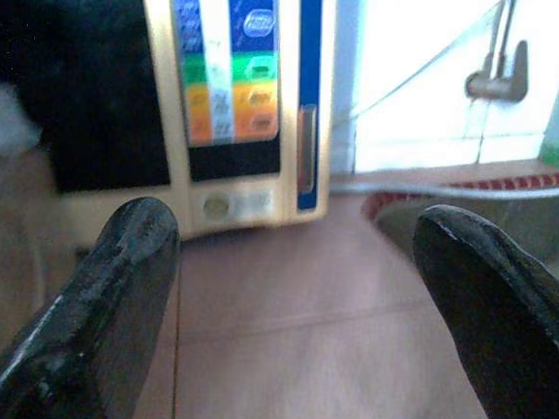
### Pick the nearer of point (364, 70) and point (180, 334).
Point (180, 334).

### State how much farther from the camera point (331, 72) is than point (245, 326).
1.9 inches, approximately.

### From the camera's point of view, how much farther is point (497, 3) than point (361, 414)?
10.4 inches.

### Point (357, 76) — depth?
About 18.5 inches from the camera.

